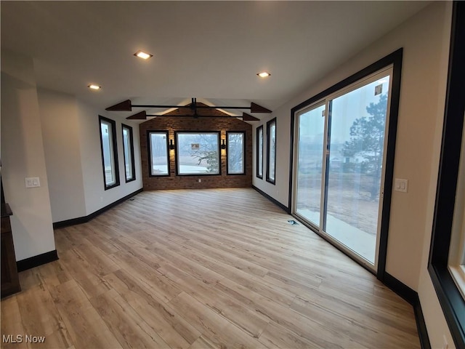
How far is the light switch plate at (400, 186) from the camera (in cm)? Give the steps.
Edges: (400, 178), (400, 192)
Physical size ~ 13.2 cm
Size in the image = 192 - 178 = 14 px
Focal length ~ 190 px
Distance = focal length * physical size / size in the image = 190 * 13.2 / 14 = 179.1 cm
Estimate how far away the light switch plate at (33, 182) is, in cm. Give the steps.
Edges: (25, 182), (40, 182)
Physical size ~ 19.2 cm
Size in the image = 40 - 25 = 15 px
Distance = focal length * physical size / size in the image = 190 * 19.2 / 15 = 243.2 cm
